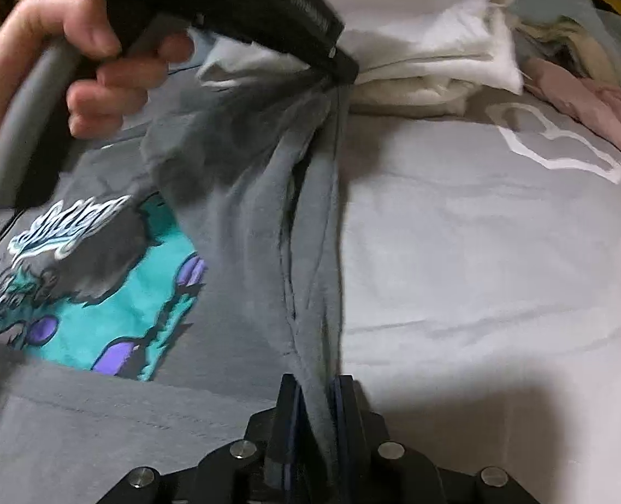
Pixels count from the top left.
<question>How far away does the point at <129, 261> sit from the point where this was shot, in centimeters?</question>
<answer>About 17.6 centimeters.</answer>
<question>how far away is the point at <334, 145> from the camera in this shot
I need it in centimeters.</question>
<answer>The point at <334, 145> sits about 19.1 centimeters away.</answer>
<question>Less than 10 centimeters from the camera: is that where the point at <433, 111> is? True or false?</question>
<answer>False.</answer>
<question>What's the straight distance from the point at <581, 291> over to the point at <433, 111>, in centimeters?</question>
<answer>approx 17.1 centimeters</answer>
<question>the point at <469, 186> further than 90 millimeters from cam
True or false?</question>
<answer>True.</answer>
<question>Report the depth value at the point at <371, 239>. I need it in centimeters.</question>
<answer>Roughly 16.4 centimeters.</answer>
